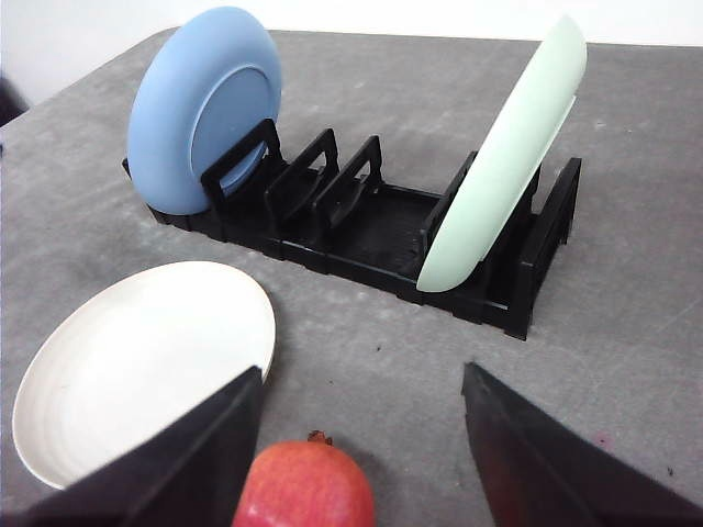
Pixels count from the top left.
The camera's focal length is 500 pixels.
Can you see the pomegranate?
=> yes
